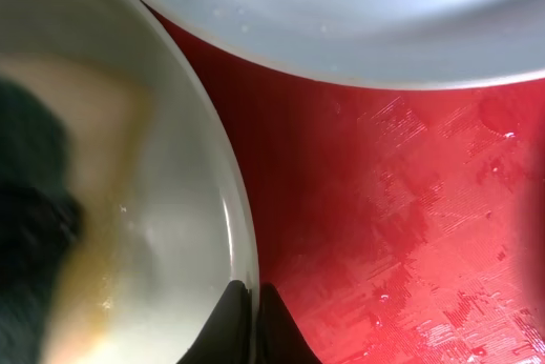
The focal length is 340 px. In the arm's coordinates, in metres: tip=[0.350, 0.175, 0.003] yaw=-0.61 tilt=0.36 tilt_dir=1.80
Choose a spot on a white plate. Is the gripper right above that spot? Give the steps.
White plate: pixel (86, 21)
Where the gripper would land: (256, 284)
Offset right in the image ~ -0.048 m
Offset up in the image ~ 0.075 m
Image right, in the arm's axes = (cos(yaw), sin(yaw)) = (cos(-0.61), sin(-0.61)) = (0.820, -0.573)
Image up, in the arm's axes = (-sin(yaw), cos(yaw)) = (0.573, 0.820)
Move = offset right * image right + offset up * image up = -0.048 * (0.820, -0.573) + 0.075 * (0.573, 0.820) = (0.004, 0.089) m
Goal = tip + move = (0.350, 0.175) + (0.004, 0.089) = (0.354, 0.264) m
Length of the move = sqrt(0.004**2 + 0.089**2) = 0.089 m
Lined up (within 0.02 m)? 0.089 >= 0.02, so no
